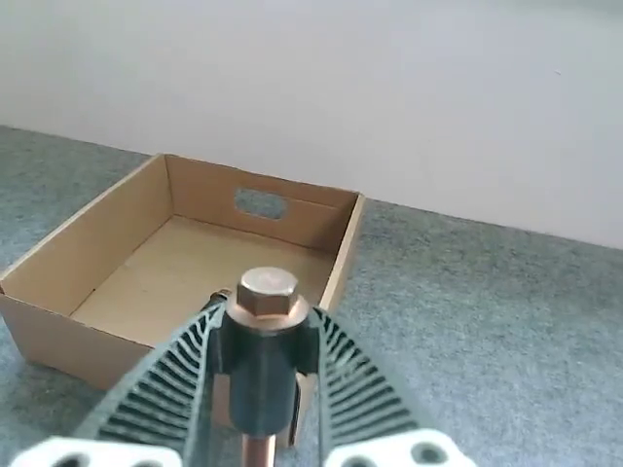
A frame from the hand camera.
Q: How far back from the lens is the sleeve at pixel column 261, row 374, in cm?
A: 11.3 cm.
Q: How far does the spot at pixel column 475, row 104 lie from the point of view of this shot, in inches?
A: 15.6 in.
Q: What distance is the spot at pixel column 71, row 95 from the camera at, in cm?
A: 50.4 cm.
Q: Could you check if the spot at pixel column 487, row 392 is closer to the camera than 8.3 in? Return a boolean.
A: False
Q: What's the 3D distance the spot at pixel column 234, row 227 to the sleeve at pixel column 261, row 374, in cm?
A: 32.0 cm.
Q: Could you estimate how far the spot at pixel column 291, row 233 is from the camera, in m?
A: 0.402 m.
